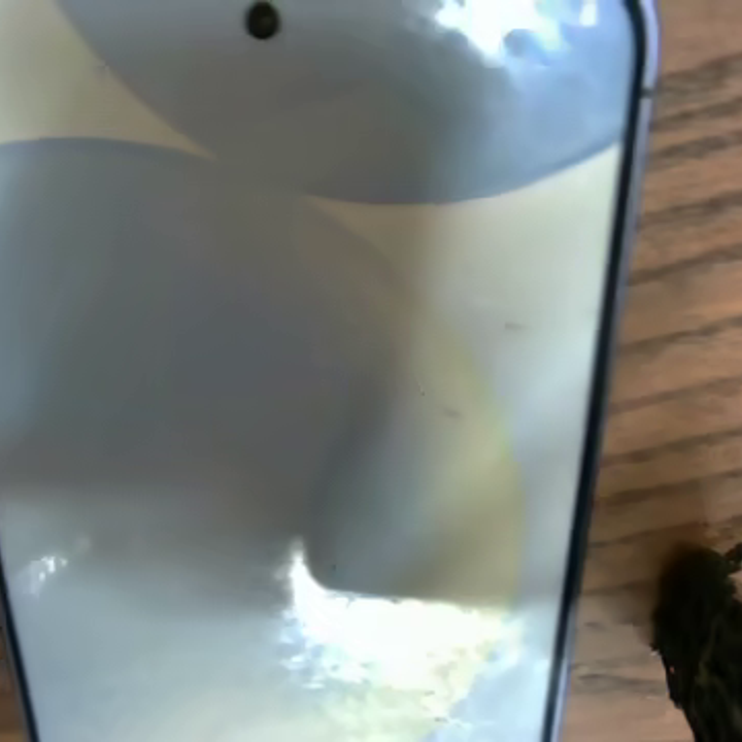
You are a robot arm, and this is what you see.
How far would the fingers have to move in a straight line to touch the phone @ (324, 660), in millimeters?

8 millimeters.

